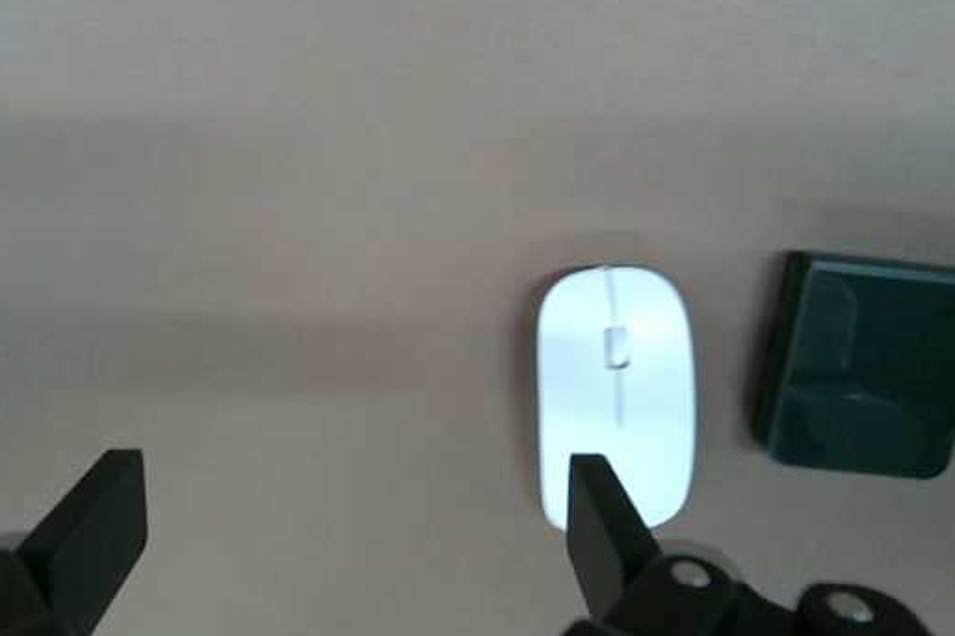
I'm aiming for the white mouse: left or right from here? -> right
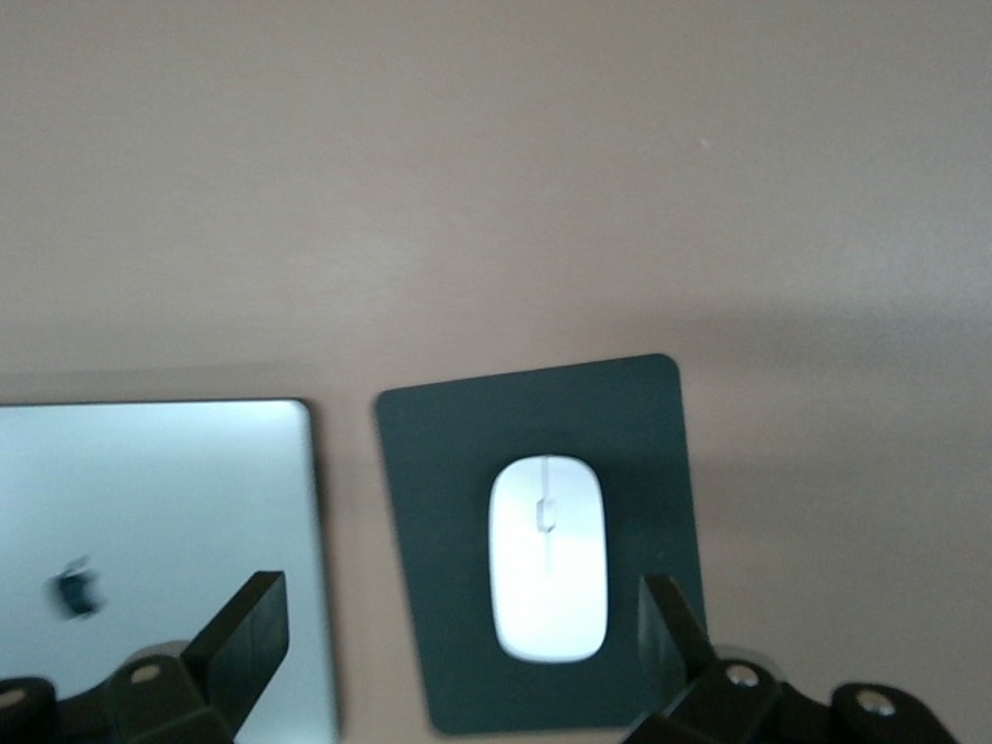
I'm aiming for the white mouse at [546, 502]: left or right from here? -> right
